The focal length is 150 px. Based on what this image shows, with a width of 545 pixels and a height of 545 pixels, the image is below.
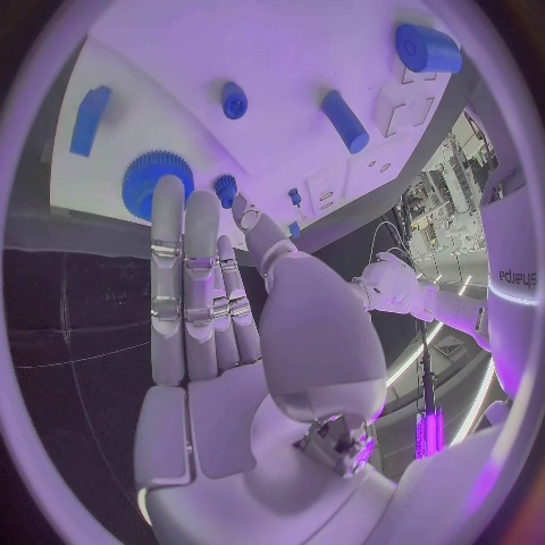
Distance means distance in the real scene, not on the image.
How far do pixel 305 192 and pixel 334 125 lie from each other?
0.13m

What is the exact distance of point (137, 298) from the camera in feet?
1.68

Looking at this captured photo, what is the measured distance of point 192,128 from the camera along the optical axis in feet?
0.26

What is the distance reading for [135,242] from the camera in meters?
0.15

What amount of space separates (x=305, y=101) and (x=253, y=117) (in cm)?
4.0

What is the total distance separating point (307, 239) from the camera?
459mm

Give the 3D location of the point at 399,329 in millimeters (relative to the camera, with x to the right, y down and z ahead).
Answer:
(1079, 383, 952)

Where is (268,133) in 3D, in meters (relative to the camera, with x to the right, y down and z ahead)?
(0.001, -0.085, 0.099)

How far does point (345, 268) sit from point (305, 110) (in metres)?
0.75

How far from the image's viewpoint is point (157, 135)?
2.74 inches

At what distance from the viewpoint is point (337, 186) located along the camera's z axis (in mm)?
222

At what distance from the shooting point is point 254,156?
4.61 inches

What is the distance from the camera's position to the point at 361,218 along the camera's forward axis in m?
0.50

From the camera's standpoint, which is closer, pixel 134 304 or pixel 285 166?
pixel 285 166

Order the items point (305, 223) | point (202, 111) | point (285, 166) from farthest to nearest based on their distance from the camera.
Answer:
point (305, 223)
point (285, 166)
point (202, 111)

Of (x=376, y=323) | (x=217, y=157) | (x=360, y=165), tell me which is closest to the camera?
(x=217, y=157)

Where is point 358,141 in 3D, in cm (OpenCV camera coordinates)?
(5.8, -6.7, 7.4)

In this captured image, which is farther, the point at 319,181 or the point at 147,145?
the point at 319,181

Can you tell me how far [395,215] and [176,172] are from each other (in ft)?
3.14

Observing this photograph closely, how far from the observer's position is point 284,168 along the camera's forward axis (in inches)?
5.98

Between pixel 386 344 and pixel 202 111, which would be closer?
pixel 202 111

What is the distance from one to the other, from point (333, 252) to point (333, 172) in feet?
1.97

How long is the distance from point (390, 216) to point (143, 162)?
955 millimetres
